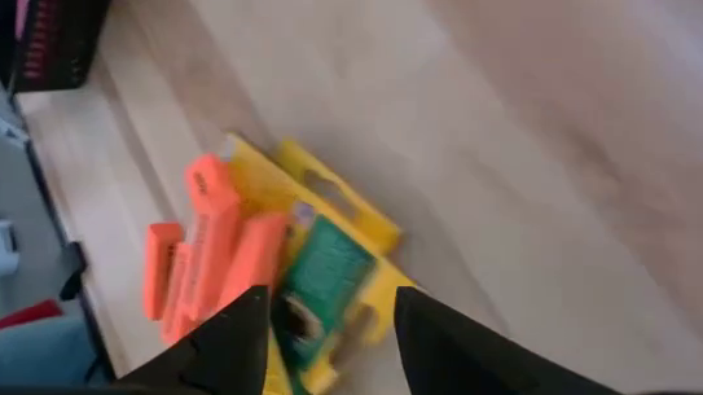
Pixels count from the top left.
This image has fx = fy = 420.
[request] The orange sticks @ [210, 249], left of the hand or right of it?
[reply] Left.
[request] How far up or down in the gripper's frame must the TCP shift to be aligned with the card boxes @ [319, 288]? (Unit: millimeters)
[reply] 26 mm down.
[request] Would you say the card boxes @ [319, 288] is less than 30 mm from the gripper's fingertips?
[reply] No.
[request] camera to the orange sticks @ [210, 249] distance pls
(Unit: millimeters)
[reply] 175 mm.
